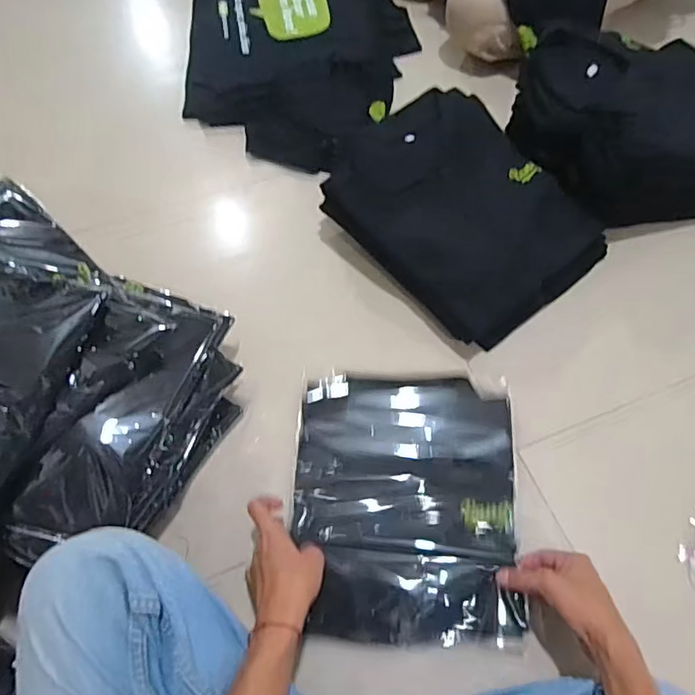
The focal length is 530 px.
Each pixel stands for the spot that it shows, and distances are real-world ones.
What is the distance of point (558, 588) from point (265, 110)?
3.027 ft

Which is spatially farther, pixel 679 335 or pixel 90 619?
pixel 679 335

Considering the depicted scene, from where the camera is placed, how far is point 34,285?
55.1 cm

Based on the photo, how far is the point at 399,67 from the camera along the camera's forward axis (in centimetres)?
110.3

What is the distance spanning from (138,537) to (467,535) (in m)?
0.355

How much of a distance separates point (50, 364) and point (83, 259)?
0.143 metres

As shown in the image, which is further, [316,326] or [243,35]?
[243,35]

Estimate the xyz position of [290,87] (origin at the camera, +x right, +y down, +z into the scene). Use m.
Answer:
(-0.108, -0.502, 1.039)

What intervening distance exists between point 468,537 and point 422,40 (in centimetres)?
102.5

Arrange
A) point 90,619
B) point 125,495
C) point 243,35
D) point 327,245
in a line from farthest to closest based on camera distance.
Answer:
1. point 243,35
2. point 327,245
3. point 125,495
4. point 90,619

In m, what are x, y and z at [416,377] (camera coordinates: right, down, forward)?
(0.096, 0.041, 0.728)

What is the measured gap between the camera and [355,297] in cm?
79.6

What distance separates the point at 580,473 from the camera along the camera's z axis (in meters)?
0.677

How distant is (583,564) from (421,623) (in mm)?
184

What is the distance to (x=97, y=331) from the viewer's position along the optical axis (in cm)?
55.6

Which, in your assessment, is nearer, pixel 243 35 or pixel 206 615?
pixel 206 615

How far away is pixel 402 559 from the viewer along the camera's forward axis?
1.946 ft

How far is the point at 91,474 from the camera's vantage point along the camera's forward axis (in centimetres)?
54.3

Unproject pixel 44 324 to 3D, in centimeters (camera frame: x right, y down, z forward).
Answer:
(-29.8, -2.3, 53.2)

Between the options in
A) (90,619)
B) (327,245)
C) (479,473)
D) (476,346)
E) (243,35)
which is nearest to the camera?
(90,619)

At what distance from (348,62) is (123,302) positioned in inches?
29.94

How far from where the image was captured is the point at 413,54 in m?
1.119

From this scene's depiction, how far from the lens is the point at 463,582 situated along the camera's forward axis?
582 millimetres
